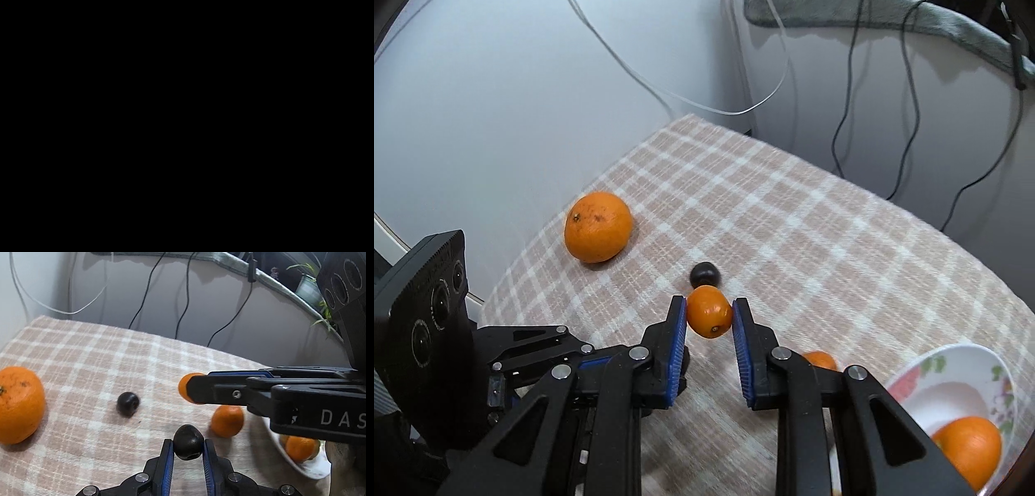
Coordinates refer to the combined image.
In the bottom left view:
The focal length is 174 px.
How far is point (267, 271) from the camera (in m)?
0.851
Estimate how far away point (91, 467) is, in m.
0.123
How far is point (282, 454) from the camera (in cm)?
16.4
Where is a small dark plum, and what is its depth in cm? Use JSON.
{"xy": [188, 441], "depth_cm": 11.4}
